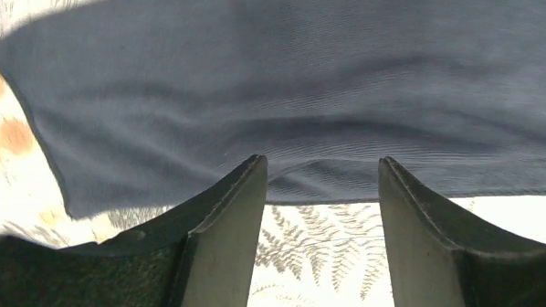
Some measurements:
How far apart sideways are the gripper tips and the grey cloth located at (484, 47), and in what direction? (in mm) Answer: Right 81 mm.
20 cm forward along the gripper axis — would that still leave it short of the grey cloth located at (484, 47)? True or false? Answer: False.
